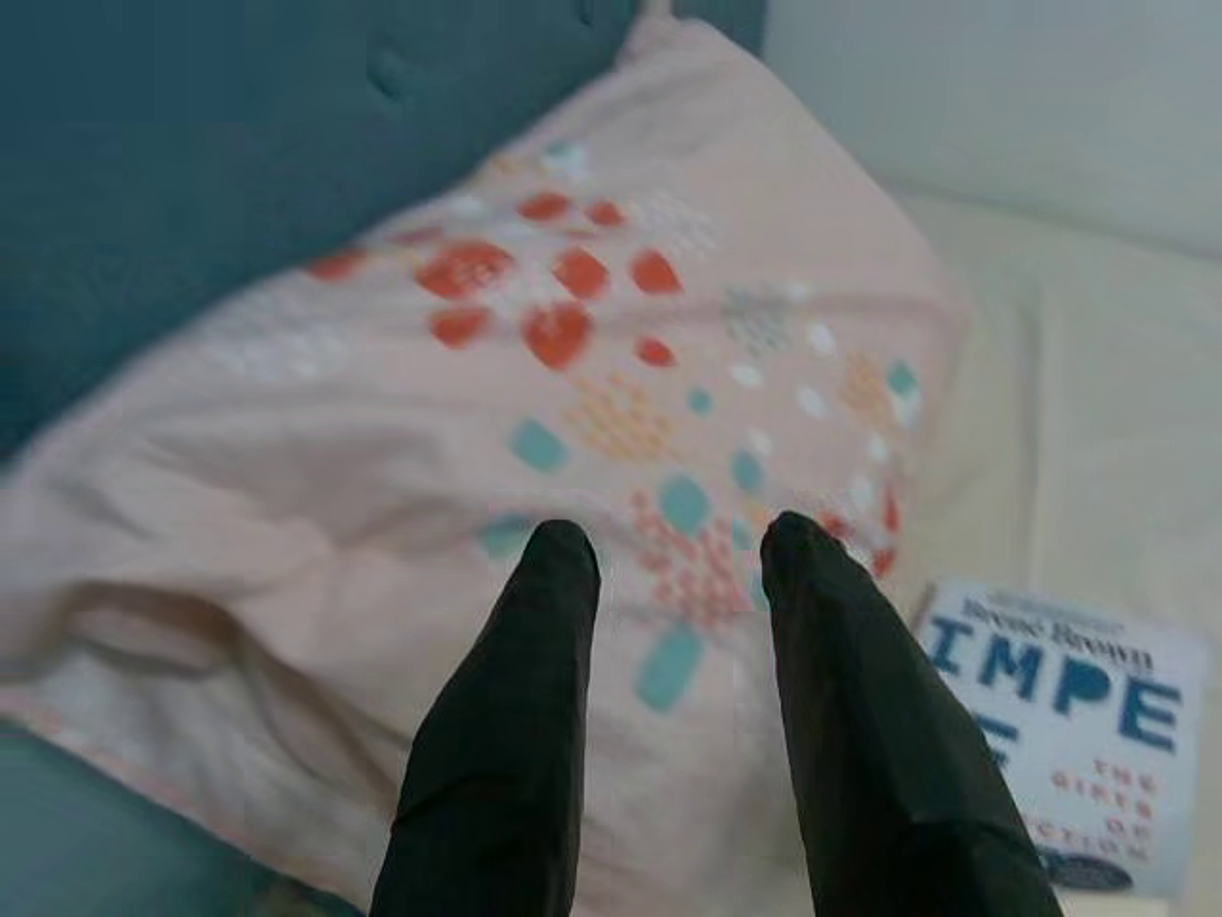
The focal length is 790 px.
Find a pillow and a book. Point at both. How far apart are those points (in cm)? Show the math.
Pillow: pixel (669, 329), depth ≈ 38.9 cm
Book: pixel (1083, 698), depth ≈ 41.0 cm
Offset across the image ≈ 29.1 cm
Depth offset = 41.0 - 38.9 = 2.1 cm
Straight-line distance = √(offset across the image² + depth offset²) = √(29.1² + 2.1²) = 29.2 cm
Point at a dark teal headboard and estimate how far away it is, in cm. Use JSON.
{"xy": [193, 144], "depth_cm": 30.8}
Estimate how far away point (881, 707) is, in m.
0.07
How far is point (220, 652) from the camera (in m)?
0.32
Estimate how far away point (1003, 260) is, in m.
0.81
